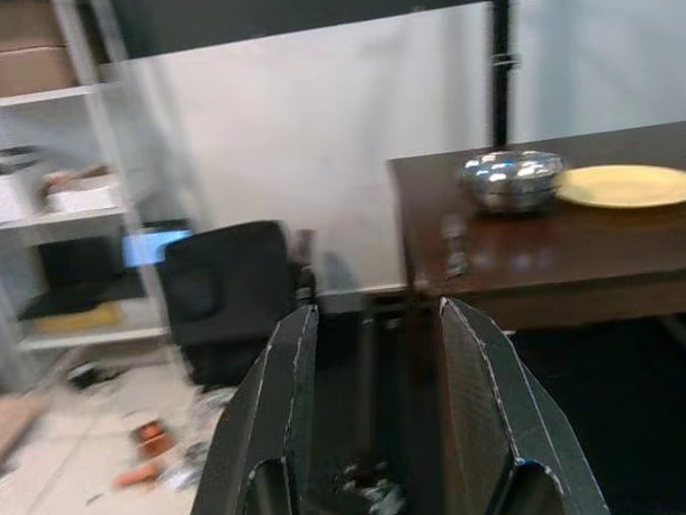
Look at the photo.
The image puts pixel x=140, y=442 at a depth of 119.0 cm.
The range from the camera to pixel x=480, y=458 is 7.8 cm.
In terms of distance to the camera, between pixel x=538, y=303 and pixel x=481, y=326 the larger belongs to pixel x=538, y=303.
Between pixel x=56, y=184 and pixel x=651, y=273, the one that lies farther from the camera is pixel x=56, y=184.
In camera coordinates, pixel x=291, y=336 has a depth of 9.1 cm.
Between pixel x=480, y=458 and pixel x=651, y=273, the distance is 51.3 cm.
